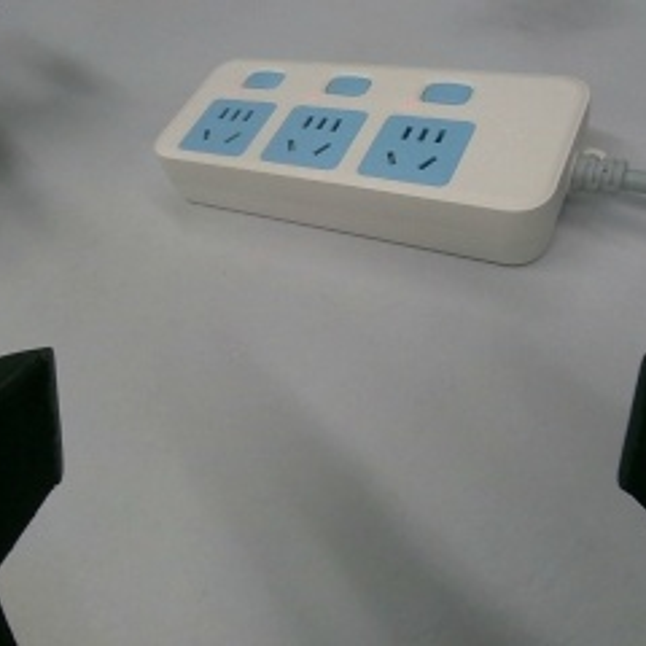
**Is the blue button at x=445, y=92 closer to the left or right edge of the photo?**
right

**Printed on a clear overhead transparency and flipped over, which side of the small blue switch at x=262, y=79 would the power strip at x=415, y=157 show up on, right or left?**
left

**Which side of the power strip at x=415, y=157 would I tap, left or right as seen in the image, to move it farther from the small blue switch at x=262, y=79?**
left

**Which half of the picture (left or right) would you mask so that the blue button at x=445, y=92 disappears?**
right

